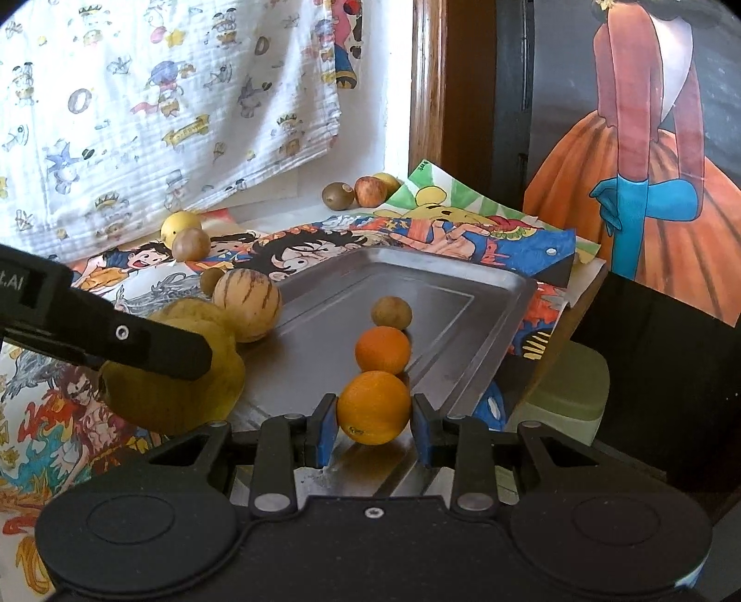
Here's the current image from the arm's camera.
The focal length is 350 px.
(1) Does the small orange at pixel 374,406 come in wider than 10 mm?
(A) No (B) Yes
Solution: (B) Yes
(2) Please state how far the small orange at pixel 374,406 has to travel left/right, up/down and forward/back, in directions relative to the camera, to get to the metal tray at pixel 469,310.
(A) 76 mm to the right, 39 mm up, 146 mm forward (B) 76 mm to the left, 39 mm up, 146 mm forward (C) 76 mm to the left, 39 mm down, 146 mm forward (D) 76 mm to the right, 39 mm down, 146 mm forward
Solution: (A) 76 mm to the right, 39 mm up, 146 mm forward
